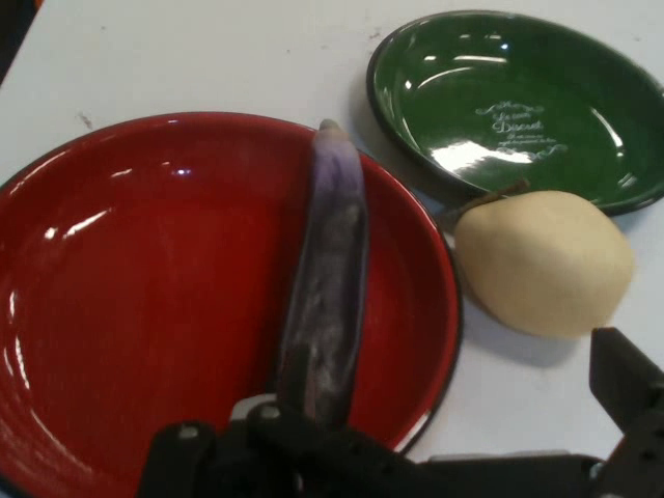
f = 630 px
Q1. What's the distance from my viewpoint to the surface at (361, 254) (centimeters)? A rough figure will do.
A1. 30

Q2. The surface at (488, 79) is how far from the camera (centimeters)? A rough figure will do.
A2. 49

Q3. Depth estimate for the surface at (435, 437), please. Give it in centimeters. A rough figure will do.
A3. 30

Q4. How much distance separates the camera from the surface at (548, 193) (centimeters)? A rough figure will do.
A4. 33

Q5. Is the surface at (619, 39) or is the surface at (75, 26) the farther one from the camera?
A5. surface at (619, 39)

Q6. At what distance from the camera does the surface at (520, 94) appear (centimeters)? A rough figure will do.
A6. 49

